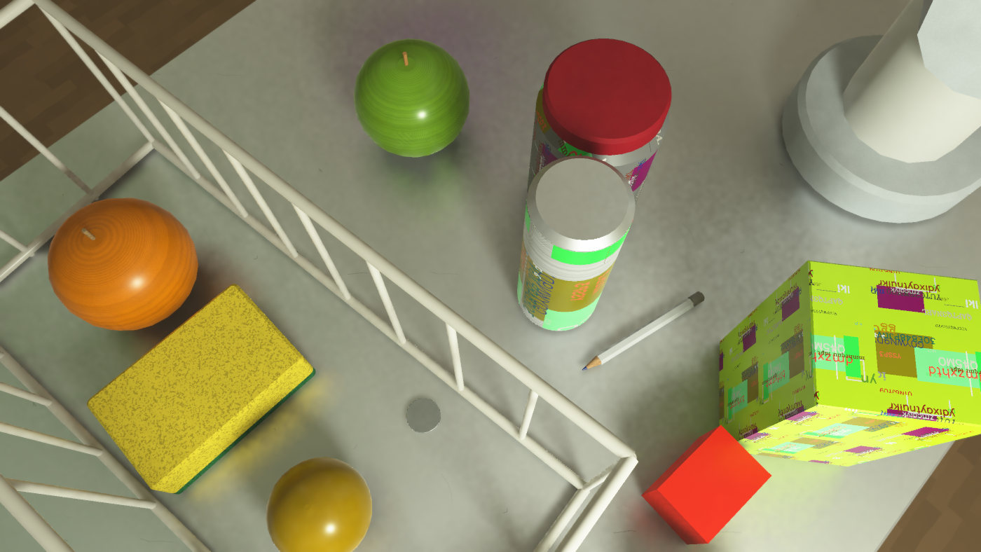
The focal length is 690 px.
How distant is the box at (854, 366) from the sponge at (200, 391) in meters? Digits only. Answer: 0.343
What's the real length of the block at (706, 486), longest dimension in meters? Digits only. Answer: 0.060
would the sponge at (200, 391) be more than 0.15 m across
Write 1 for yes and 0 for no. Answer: 0
